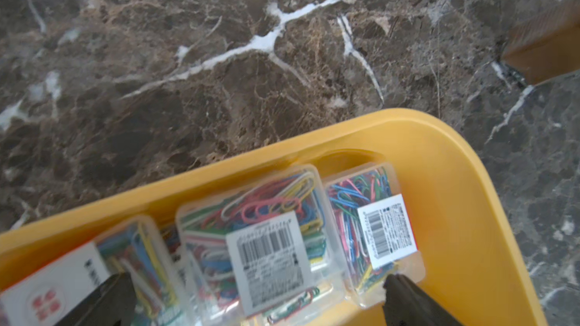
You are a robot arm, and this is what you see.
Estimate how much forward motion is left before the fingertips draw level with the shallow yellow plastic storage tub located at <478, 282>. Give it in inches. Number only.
1.1
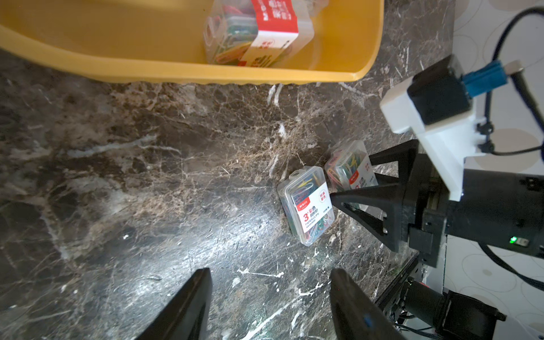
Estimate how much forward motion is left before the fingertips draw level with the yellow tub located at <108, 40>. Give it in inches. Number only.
2.8
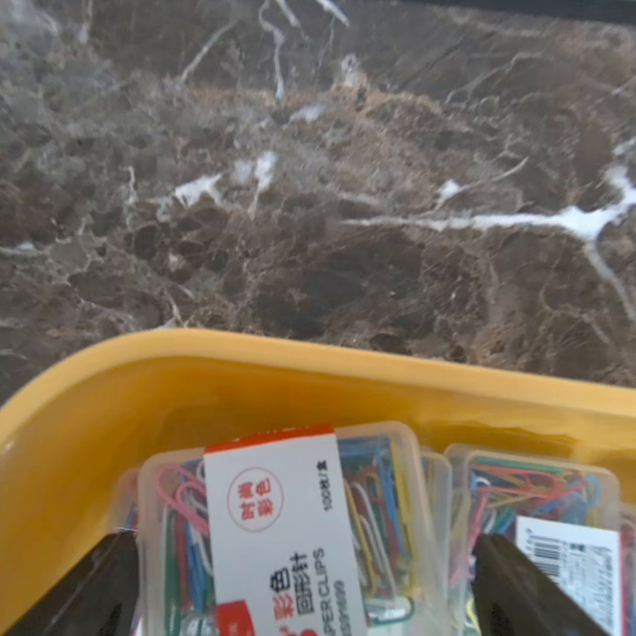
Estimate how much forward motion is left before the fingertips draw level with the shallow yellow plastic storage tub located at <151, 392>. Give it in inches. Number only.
0.8
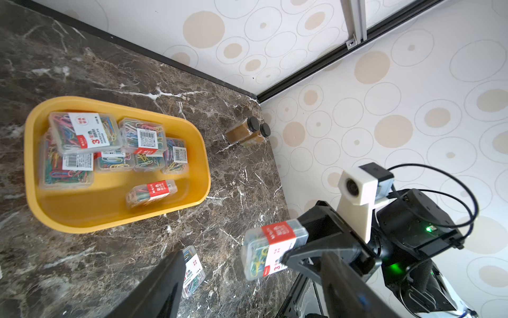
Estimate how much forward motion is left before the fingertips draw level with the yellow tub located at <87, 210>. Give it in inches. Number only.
5.3
